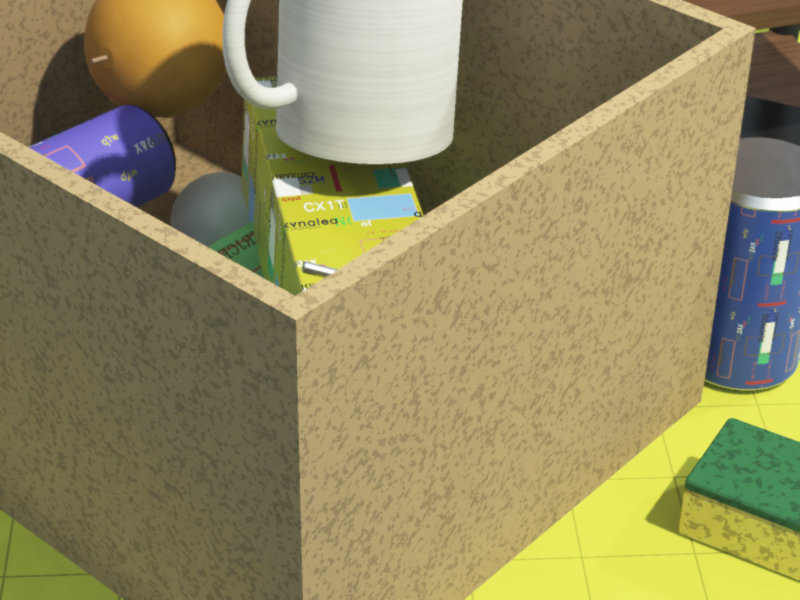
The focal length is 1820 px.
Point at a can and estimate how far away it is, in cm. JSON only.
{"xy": [759, 272], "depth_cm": 91.7}
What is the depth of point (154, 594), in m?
0.816
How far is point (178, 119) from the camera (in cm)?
114.8
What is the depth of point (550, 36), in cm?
90.3
